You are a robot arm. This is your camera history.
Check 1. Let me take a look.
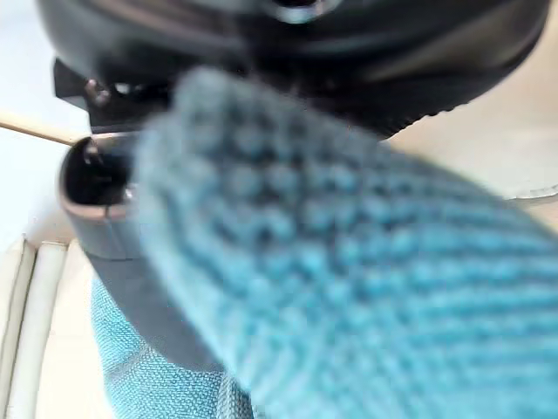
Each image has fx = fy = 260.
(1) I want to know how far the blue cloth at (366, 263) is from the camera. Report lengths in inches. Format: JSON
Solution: {"estimate_in": 2.0}
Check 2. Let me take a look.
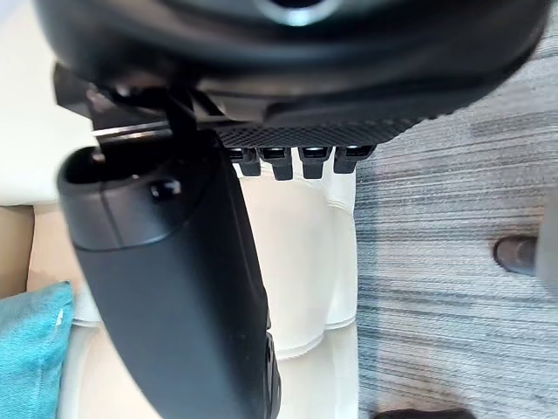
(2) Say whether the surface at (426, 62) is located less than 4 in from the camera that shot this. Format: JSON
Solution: {"estimate": true}
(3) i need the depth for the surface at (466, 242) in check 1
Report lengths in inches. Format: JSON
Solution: {"estimate_in": 1.9}
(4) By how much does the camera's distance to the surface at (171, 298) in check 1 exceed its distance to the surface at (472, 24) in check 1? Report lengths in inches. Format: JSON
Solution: {"estimate_in": 0.9}
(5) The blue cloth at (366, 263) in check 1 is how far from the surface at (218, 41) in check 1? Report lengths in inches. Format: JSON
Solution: {"estimate_in": 1.9}
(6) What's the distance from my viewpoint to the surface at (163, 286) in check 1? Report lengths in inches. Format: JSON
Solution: {"estimate_in": 2.4}
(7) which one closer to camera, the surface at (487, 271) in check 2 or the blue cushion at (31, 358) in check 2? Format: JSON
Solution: {"estimate": "blue cushion at (31, 358) in check 2"}
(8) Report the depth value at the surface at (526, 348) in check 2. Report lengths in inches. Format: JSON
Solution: {"estimate_in": 19.0}
